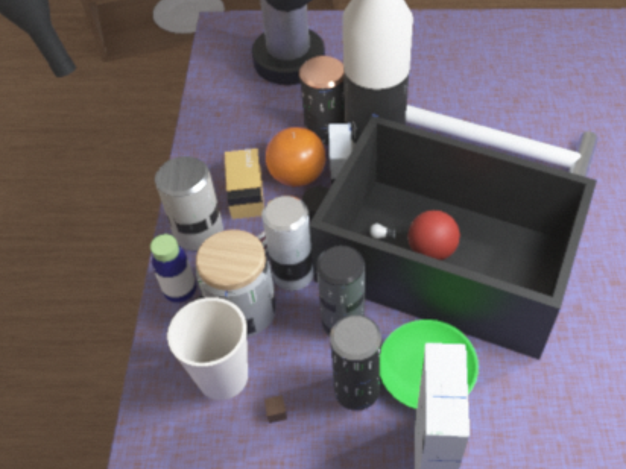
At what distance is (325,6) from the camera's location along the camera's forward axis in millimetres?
2501

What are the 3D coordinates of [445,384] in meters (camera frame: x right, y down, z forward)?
(0.121, 0.137, 0.661)

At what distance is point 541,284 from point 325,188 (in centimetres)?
32.0

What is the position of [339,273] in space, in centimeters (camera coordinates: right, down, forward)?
(2.9, 4.3, 79.9)

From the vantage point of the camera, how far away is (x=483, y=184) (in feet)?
3.13

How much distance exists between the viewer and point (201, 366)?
0.77 m

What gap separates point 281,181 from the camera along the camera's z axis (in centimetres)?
102.7

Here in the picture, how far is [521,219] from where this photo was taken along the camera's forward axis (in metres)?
0.97

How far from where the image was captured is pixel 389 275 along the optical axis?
86.7cm

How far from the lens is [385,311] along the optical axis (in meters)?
0.92

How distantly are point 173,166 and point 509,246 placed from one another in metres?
0.45

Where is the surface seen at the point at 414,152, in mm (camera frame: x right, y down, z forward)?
(135, -110, 968)

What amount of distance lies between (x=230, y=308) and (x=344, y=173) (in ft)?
0.73

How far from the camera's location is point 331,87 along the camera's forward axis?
1.01m

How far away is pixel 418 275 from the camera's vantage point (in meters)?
0.84
